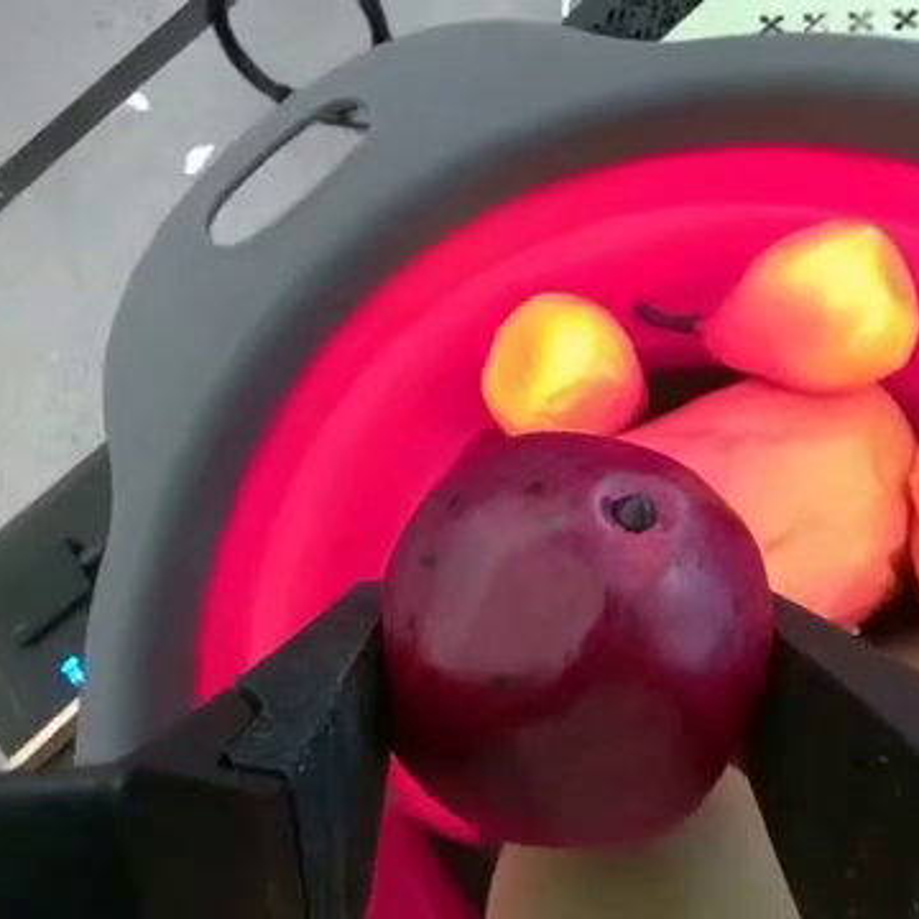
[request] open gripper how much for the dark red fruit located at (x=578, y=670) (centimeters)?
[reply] 4.1 centimeters
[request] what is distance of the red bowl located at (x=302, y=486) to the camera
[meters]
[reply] 0.140 meters
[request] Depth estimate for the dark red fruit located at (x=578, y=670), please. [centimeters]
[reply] 7.7 centimeters
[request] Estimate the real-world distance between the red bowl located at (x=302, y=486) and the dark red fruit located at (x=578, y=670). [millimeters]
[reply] 76 millimeters
